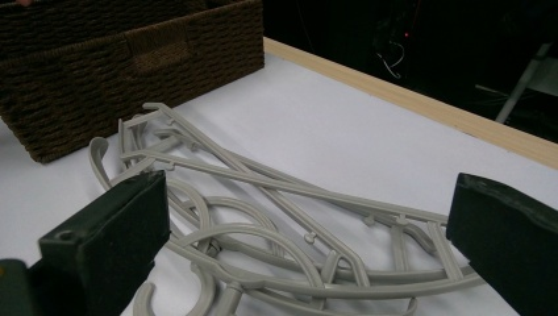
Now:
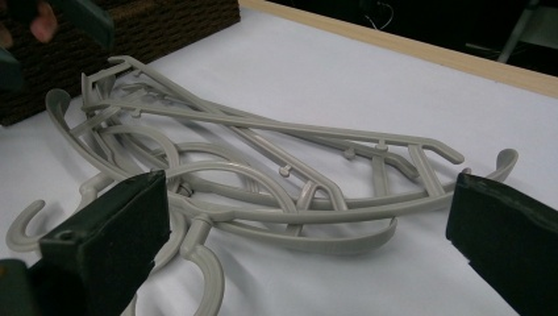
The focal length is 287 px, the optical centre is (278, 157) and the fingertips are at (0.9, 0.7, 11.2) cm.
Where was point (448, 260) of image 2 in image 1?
out of view
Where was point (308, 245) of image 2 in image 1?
out of view
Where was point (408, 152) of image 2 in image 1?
[427, 227]
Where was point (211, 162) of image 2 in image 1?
[240, 225]
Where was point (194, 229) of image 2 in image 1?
[226, 298]
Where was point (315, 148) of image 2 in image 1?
[337, 211]
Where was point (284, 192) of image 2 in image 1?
[310, 262]
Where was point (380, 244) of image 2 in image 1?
out of view
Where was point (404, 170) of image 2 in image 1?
[422, 243]
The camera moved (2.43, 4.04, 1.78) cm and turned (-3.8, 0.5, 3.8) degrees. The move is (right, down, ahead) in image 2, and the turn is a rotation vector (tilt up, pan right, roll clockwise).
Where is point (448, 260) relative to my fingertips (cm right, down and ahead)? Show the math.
In image 1: out of view, so can't triangulate
Depth ≈ 19.7 cm
Right of the camera = (x - centre x) * depth / focal length = (448 - 278) * 19.7 / 287 = 11.7 cm
Down from the camera = (y - centre y) * depth / focal length = (260 - 157) * 19.7 / 287 = 7.1 cm
From the fingertips = (right, down, depth) - fingertips = (11.7, 7.1, 19.7) - (0.9, 0.7, 11.2) = (10.8, 6.4, 8.5) cm
If I closed now, would that point be between the fingertips? no
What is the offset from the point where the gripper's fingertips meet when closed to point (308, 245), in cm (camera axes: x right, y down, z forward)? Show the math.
In image 1: out of view, so can't triangulate
Depth ≈ 19.2 cm
Right of the camera = (x - centre x) * depth / focal length = (308 - 278) * 19.2 / 287 = 2.0 cm
Down from the camera = (y - centre y) * depth / focal length = (245 - 157) * 19.2 / 287 = 5.9 cm
From the fingertips = (right, down, depth) - fingertips = (2.0, 5.9, 19.2) - (0.9, 0.7, 11.2) = (1.1, 5.2, 8.0) cm
If I closed now, would that point be between the fingertips? no
